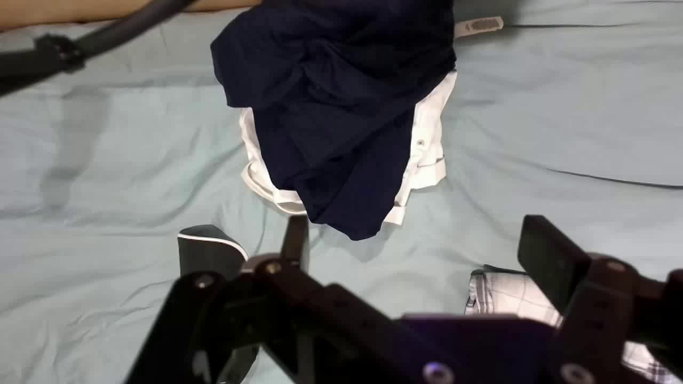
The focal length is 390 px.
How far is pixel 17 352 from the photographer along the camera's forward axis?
0.80 m

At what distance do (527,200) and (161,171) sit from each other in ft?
1.78

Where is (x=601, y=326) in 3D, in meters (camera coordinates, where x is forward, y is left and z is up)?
(0.085, -0.056, -0.029)

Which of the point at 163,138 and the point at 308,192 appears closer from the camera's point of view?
the point at 308,192

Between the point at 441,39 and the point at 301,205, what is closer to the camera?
the point at 441,39

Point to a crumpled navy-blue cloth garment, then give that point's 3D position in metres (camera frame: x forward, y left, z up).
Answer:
[341,123], at (0.438, 0.002, 0.078)

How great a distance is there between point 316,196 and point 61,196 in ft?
1.60

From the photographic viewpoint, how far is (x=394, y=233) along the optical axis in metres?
0.57

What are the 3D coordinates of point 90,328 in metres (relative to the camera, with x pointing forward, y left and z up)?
(0.743, 0.481, -0.258)

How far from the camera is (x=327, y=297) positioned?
0.09m

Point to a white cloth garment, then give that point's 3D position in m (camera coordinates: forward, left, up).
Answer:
[427,141], at (0.495, -0.105, 0.066)

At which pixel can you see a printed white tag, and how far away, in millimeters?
(480,26), 474 millimeters

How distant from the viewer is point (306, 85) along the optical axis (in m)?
0.43

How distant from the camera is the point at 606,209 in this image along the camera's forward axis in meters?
0.50

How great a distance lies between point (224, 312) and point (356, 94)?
347 mm

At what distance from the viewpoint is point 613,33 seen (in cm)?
45.4

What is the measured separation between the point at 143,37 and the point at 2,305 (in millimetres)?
619

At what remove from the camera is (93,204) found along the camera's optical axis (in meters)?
0.66

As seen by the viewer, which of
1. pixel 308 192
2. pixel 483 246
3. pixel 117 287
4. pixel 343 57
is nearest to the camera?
pixel 343 57

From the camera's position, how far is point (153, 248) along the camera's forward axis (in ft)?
2.18
